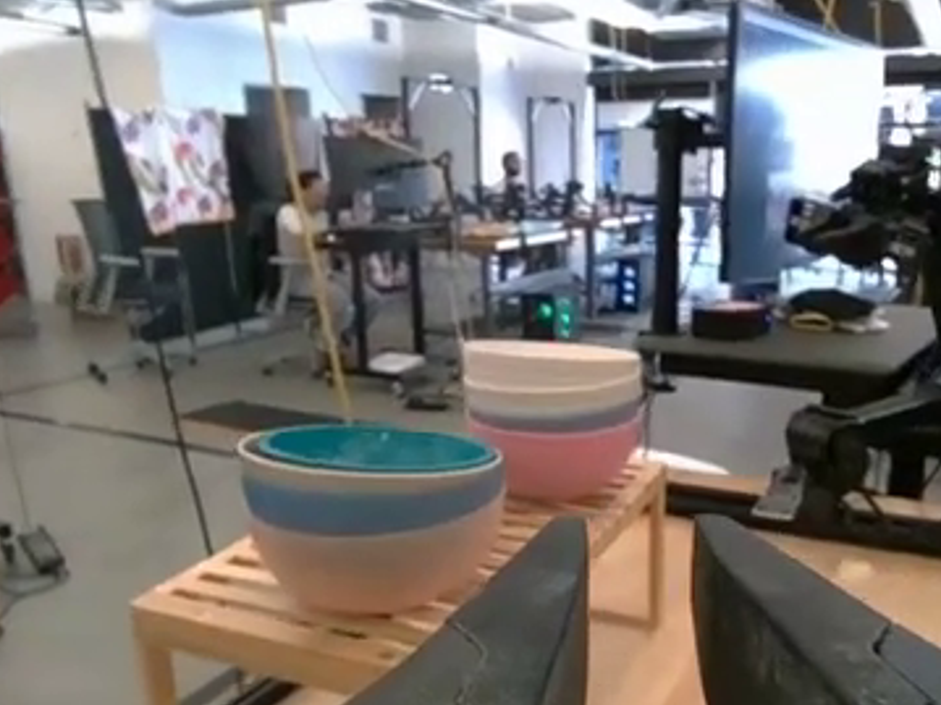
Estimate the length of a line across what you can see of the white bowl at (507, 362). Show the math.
True size: about 14.2 cm
Opposite edges: (465, 364), (640, 364)
Size in the image = 640 - 465 = 175 px
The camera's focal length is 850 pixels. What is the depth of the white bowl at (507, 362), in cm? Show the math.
Distance = focal length * true size / size in the image = 850 * 14.2 / 175 = 69.0 cm
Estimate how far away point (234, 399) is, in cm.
467.4
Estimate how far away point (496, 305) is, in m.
5.182
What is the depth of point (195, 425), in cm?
421.4
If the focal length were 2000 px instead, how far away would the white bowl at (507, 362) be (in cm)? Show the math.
Distance = focal length * true size / size in the image = 2000 * 14.2 / 175 = 162.3 cm
